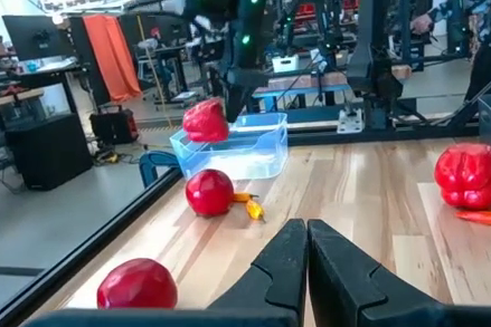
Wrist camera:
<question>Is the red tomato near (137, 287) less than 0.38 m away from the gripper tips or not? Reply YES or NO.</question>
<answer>YES.</answer>
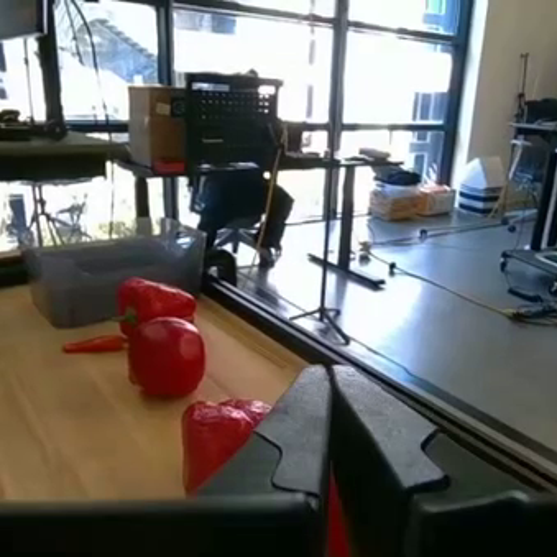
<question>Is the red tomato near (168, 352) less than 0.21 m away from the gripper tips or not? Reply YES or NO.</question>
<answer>NO.</answer>
